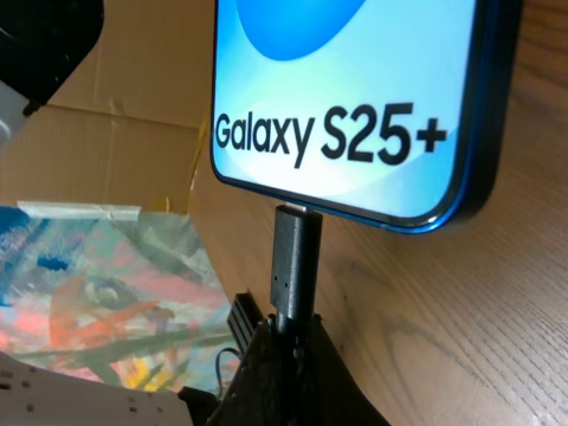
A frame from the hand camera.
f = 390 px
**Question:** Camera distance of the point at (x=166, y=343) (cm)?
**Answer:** 113cm.

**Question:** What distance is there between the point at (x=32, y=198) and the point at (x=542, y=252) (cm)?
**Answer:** 84cm.

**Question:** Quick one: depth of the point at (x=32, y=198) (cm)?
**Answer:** 75cm.

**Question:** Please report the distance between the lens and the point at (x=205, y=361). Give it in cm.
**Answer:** 124cm.

